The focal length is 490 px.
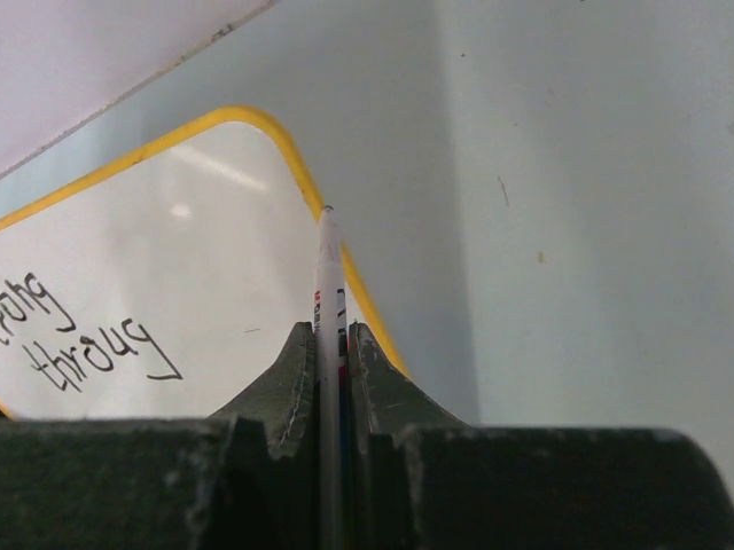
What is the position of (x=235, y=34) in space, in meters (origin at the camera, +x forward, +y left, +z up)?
(0.575, 0.157, 0.285)

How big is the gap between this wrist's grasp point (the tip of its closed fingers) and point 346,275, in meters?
0.09

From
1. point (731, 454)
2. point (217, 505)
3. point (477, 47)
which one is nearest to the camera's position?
point (217, 505)

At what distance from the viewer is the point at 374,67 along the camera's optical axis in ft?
1.52

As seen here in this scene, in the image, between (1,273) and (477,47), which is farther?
(477,47)

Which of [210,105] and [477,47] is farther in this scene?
[210,105]

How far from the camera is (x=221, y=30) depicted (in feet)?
1.98

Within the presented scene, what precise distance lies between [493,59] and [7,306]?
15.78 inches

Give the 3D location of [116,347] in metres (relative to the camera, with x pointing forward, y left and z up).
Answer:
(0.297, 0.157, -0.045)

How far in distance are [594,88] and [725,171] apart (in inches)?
4.06

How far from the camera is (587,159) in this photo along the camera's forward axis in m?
0.35

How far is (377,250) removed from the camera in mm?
412

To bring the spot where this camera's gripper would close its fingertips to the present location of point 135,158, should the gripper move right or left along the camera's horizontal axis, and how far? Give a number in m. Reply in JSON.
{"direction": "left", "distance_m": 0.099}

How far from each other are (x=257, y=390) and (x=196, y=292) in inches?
7.21

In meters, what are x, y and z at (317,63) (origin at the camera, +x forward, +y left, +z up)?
(0.499, 0.052, 0.215)

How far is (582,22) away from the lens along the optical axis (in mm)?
381

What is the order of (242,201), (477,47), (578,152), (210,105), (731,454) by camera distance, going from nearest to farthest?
(242,201) < (731,454) < (578,152) < (477,47) < (210,105)

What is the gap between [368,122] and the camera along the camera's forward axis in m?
0.45

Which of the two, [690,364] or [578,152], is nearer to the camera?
[690,364]

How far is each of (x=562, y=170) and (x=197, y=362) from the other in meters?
0.28

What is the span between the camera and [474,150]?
15.54 inches

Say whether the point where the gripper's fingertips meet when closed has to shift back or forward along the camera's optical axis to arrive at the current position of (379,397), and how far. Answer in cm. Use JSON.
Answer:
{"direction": "back", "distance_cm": 6.1}

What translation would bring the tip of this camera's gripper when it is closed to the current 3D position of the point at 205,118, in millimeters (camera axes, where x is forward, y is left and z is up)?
(60, 60, 85)

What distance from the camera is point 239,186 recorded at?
222 millimetres

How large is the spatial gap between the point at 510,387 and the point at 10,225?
0.32 meters

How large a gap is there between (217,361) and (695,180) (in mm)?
316

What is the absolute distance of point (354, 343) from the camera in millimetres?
120
